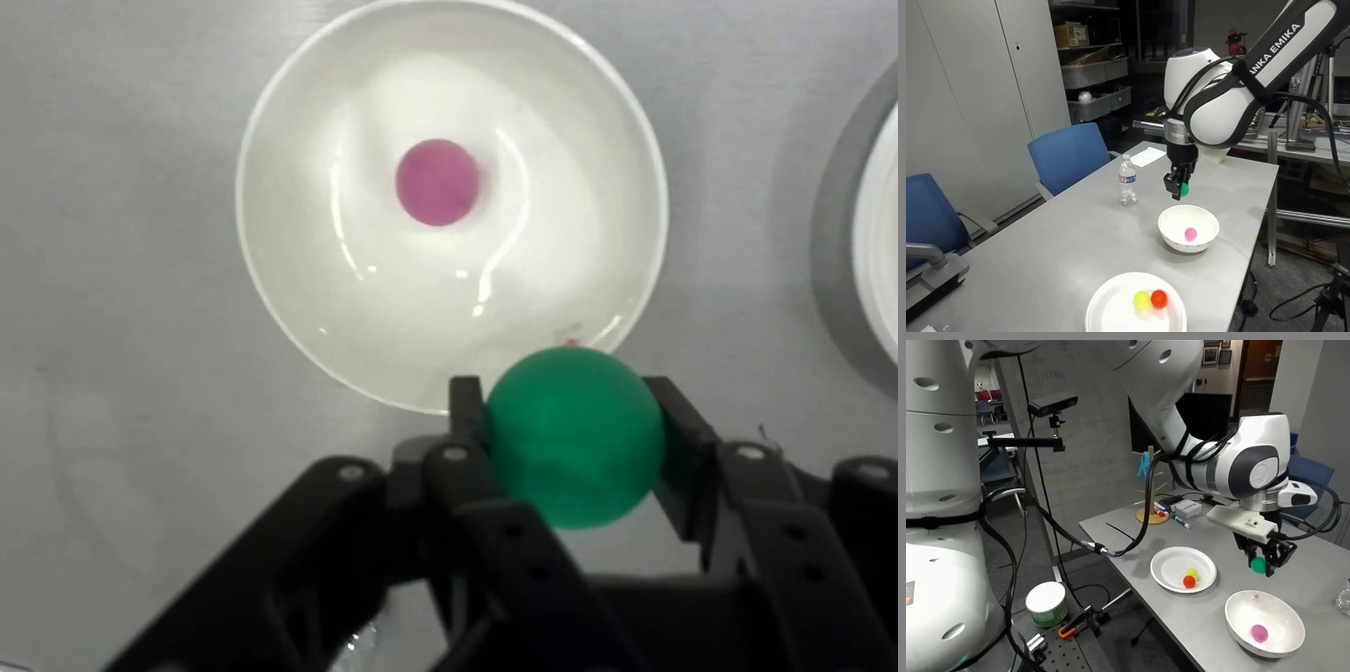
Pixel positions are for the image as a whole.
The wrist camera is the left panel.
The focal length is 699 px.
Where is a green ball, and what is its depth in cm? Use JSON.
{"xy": [576, 437], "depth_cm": 14.2}
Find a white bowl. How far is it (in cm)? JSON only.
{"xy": [329, 224], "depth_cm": 33.9}
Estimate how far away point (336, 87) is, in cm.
30.3
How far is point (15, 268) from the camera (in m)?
0.414
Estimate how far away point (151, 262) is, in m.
0.400
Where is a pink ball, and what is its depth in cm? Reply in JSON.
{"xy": [439, 182], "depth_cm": 31.4}
